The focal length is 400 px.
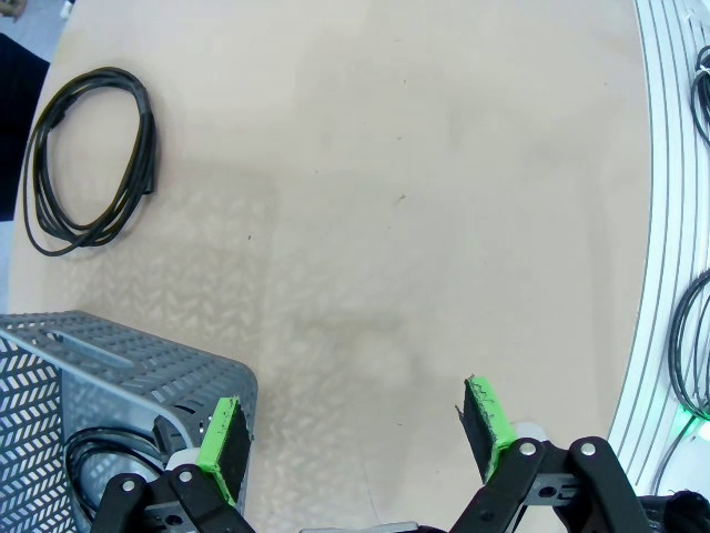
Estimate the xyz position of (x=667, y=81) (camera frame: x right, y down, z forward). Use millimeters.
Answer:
(439, -267, 391)

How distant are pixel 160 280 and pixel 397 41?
0.27 m

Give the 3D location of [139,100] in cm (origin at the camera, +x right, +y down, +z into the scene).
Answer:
(-17.7, -14.1, 27.6)

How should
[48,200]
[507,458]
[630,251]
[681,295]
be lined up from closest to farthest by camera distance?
[507,458], [630,251], [48,200], [681,295]

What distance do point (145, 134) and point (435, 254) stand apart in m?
0.24

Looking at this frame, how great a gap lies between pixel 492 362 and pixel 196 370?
0.21 meters

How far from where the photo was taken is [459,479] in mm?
286

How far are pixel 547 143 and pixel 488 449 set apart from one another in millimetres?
252

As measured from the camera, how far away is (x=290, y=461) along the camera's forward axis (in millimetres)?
294

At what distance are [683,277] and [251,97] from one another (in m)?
0.55

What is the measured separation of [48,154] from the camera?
30.5 cm

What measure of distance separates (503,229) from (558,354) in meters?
0.11

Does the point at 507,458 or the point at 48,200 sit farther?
the point at 48,200

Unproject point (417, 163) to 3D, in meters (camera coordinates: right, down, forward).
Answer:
(0.046, -0.078, 0.281)

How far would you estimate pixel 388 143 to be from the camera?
0.923 feet

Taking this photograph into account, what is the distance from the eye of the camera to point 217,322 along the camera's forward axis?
0.968 feet

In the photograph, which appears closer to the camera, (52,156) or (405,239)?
(405,239)

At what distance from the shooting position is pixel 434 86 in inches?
10.93

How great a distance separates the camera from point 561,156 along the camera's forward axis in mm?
272

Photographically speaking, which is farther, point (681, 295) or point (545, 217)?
point (681, 295)

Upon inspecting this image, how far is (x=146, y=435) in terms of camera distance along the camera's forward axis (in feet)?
0.98

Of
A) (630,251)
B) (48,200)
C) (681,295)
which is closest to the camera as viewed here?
(630,251)

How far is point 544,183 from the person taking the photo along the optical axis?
0.900 ft
